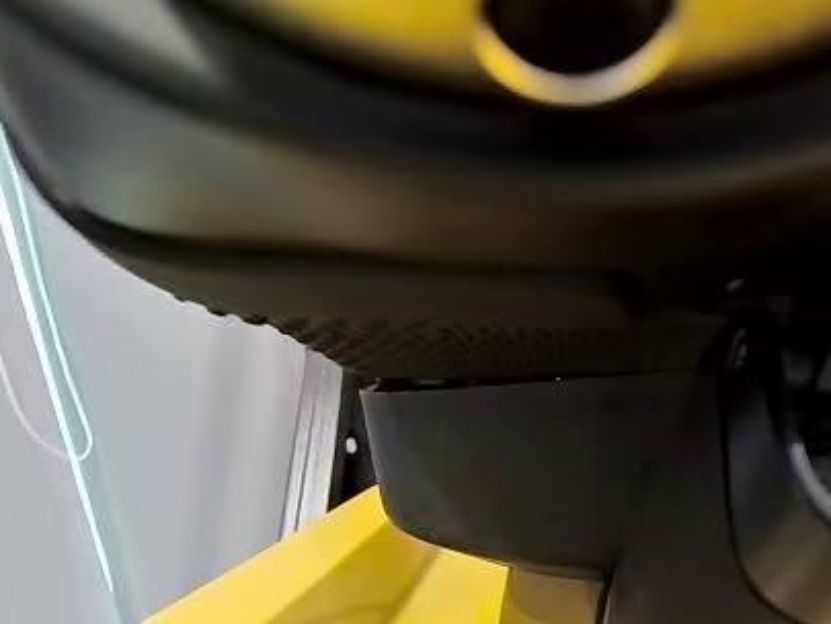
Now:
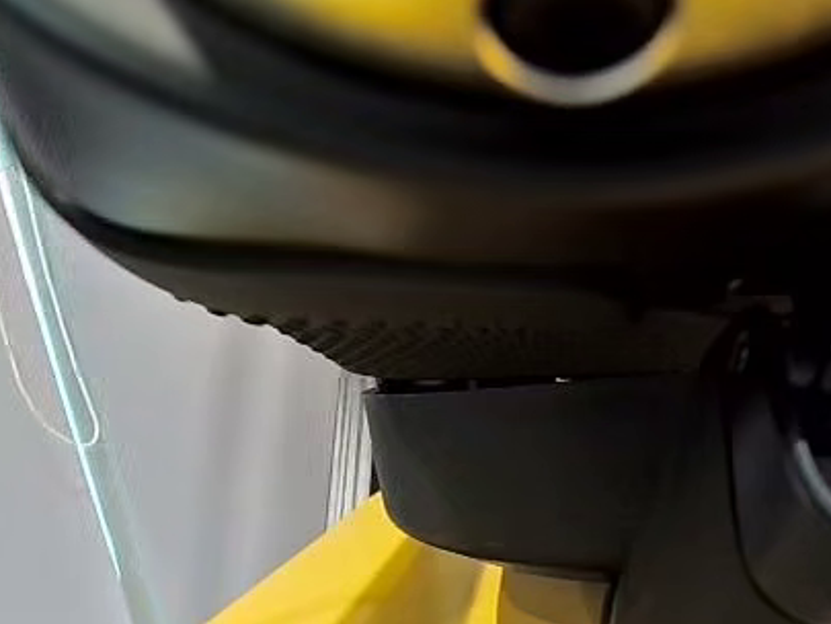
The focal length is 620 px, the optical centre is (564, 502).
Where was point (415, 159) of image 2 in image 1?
on the gripper
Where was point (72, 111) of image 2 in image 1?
on the gripper
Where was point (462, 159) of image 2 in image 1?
on the gripper
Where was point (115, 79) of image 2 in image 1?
on the gripper
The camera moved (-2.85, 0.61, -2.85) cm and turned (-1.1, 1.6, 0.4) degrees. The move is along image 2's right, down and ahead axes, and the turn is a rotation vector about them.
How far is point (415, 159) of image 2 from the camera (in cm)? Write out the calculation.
In image 1: it moves with the camera, so can't triangulate
Depth ≈ 4.8 cm
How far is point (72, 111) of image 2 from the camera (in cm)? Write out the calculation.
In image 1: it moves with the camera, so can't triangulate
Depth ≈ 4.7 cm
